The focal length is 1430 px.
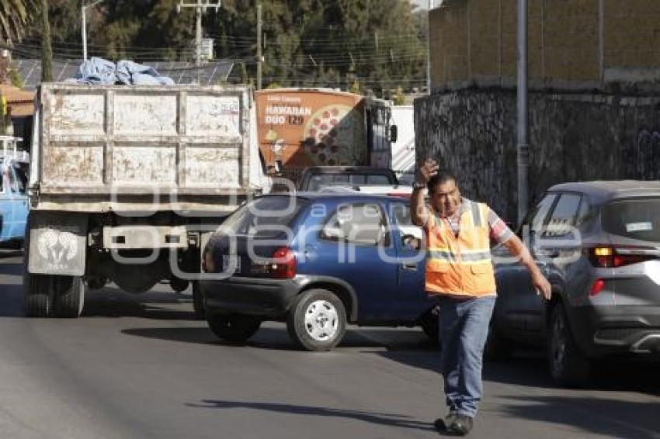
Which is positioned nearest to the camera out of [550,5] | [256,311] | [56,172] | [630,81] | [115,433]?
[115,433]

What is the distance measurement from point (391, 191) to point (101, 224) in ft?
11.6

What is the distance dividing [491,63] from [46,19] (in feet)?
92.7

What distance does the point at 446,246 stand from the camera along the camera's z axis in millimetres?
9852

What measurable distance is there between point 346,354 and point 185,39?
6667 cm

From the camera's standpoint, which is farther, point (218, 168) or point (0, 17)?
point (0, 17)

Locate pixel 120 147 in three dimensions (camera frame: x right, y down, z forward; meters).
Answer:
(-2.49, -0.86, 17.08)

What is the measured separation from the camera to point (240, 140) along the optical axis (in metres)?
17.2

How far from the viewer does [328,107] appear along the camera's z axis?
35.8 m

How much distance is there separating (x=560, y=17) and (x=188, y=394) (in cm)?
1822

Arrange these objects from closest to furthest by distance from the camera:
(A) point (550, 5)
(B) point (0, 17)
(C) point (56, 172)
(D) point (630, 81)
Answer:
(C) point (56, 172) → (D) point (630, 81) → (A) point (550, 5) → (B) point (0, 17)

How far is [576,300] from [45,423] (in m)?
4.38

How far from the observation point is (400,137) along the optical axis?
1823 inches

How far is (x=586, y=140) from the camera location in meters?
25.5

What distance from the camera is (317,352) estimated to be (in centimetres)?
1448

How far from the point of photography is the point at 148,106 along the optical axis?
1717 centimetres

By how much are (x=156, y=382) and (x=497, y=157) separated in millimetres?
20776

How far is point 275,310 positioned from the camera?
14.2 m

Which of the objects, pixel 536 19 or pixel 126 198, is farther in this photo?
pixel 536 19

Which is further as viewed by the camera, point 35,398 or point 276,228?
point 276,228

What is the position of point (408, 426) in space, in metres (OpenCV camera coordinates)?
(0.55, 1.45, 10.05)

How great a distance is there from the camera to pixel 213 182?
56.4 ft

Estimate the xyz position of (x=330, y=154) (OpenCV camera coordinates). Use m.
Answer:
(0.01, -1.61, 35.69)
